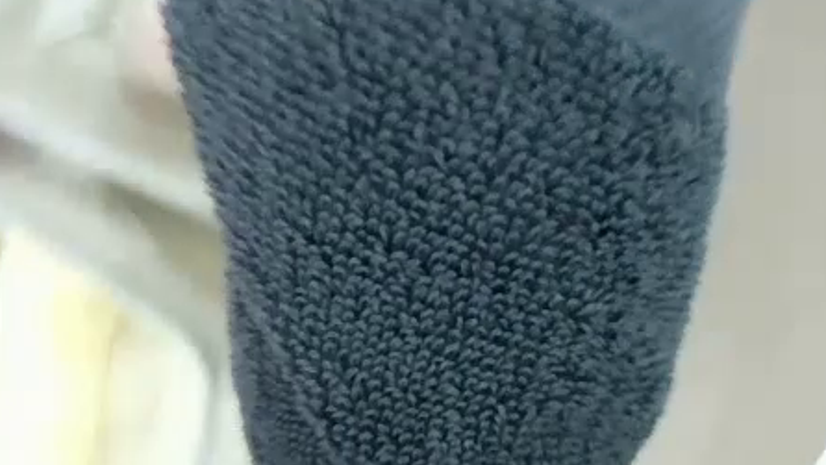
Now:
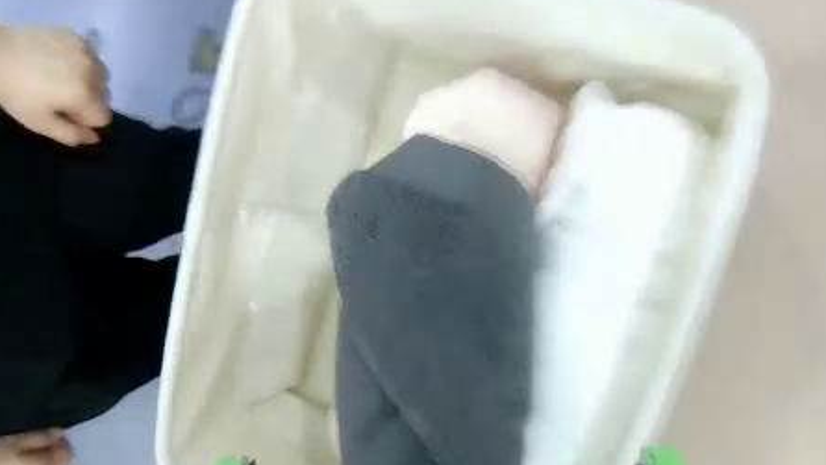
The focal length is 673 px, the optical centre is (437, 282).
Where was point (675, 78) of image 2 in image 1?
out of view
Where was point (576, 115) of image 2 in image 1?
out of view
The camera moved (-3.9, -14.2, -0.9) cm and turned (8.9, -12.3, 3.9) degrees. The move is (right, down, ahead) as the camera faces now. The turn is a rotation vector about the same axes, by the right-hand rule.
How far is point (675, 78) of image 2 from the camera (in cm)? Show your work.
Same point in image 1: out of view, so can't triangulate
Depth by eye ~ 25.7 cm
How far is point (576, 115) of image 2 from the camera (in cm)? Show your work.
Same point in image 1: out of view, so can't triangulate
Depth by eye ~ 28.5 cm
